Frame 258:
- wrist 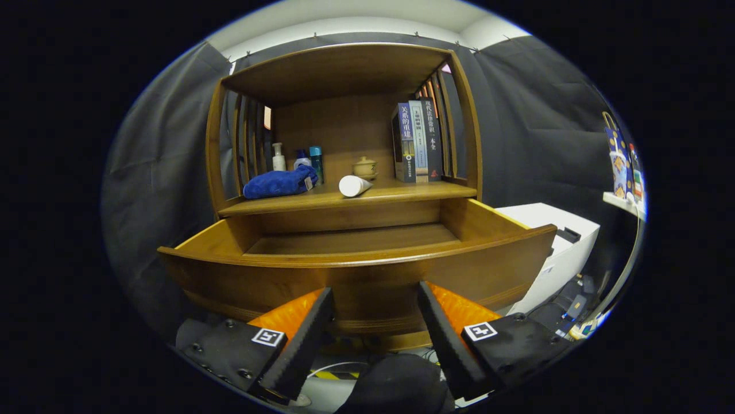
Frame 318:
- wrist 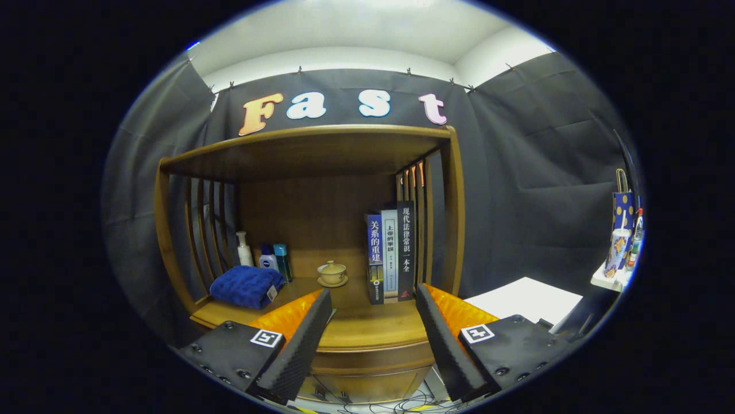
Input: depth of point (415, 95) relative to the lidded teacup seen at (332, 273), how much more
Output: My estimate is 0.272 m.
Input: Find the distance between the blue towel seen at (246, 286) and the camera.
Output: Estimated at 0.373 m.
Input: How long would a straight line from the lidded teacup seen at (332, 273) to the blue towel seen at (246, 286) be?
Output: Looks like 0.250 m.
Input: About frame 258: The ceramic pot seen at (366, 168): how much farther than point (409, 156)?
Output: Approximately 0.119 m.
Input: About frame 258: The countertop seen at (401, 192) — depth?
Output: It's roughly 0.347 m from the lens.
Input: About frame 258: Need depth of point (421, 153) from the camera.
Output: It's about 0.453 m away.
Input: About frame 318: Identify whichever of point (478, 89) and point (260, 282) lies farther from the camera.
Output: Farther: point (478, 89)
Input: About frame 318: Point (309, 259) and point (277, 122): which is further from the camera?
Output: Looks like point (277, 122).
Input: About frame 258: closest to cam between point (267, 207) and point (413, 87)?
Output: Point (267, 207) is nearer the lens.
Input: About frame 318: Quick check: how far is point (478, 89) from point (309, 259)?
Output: approx 1.401 m
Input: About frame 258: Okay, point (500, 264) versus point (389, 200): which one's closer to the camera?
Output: The nearer one is point (500, 264).
